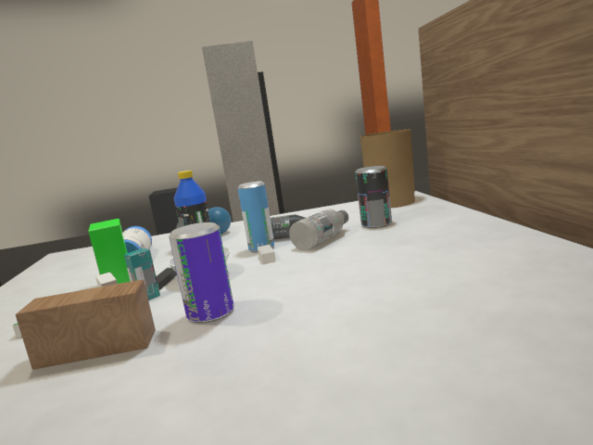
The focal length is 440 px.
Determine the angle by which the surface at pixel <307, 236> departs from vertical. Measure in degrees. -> 1°.
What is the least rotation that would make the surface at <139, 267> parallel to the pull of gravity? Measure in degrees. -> 0°.
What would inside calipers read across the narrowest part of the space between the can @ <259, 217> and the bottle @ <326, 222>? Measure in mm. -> 43 mm.
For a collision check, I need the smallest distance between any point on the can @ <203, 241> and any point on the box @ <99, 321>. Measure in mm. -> 42 mm.
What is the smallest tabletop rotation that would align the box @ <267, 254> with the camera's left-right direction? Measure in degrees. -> 77°.
